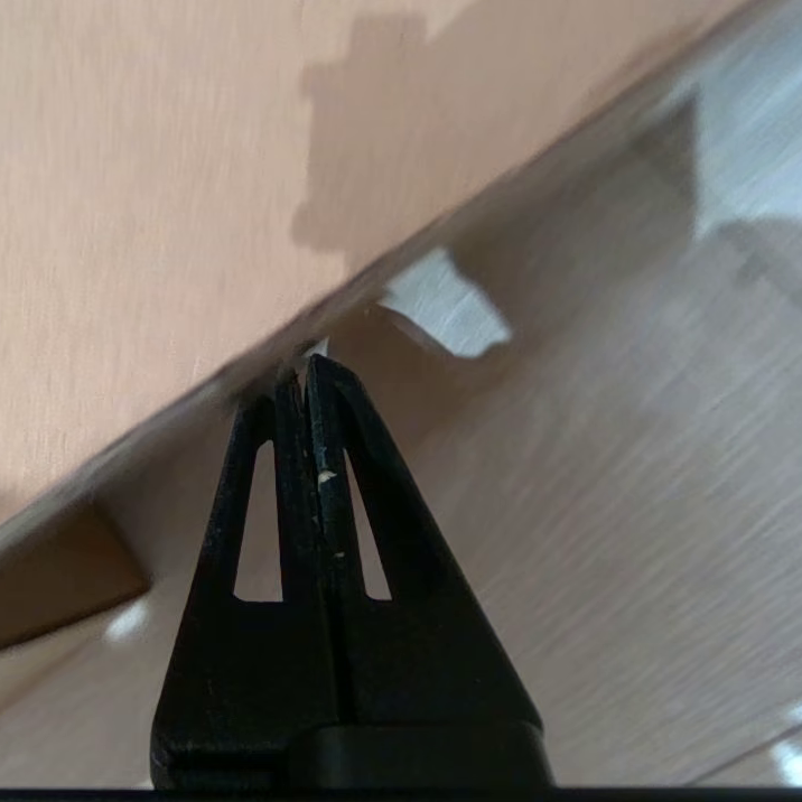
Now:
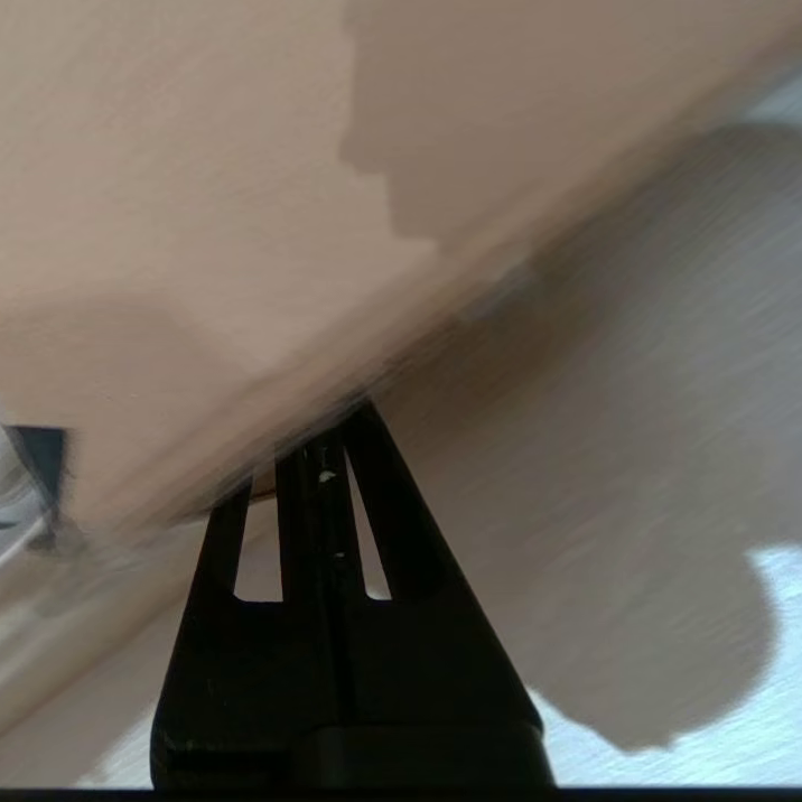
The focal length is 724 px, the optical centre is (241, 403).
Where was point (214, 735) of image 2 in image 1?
on the gripper
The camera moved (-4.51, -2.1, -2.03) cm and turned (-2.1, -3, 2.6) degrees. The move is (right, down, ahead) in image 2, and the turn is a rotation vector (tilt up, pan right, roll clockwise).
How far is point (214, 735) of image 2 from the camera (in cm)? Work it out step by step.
Same point in image 1: it moves with the camera, so can't triangulate
Depth ≈ 7.0 cm
